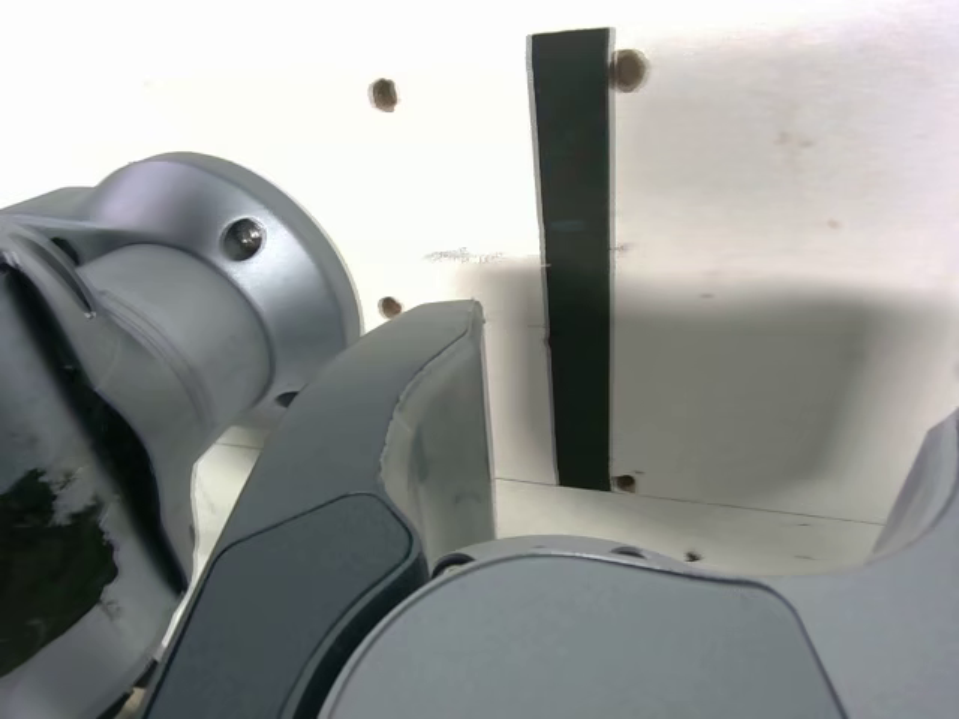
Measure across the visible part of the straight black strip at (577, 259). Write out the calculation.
Physical span: about 1.8 cm
Edge pixels: (545, 260), (609, 259)
Apparent span = sqrt((609 - 545)^2 + (260 - 259)^2) = 64 px
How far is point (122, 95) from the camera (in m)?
0.180
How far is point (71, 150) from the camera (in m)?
0.196
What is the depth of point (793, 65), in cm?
13.1
